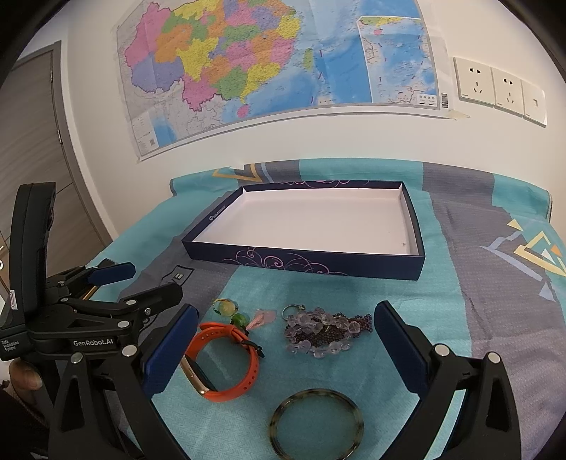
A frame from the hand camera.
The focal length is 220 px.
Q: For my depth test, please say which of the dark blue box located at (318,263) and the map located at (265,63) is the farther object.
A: I think the map.
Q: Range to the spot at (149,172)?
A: It's about 26.2 in away.
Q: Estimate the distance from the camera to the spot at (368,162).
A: It's roughly 14.9 in from the lens.
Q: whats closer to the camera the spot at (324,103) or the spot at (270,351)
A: The spot at (270,351) is in front.
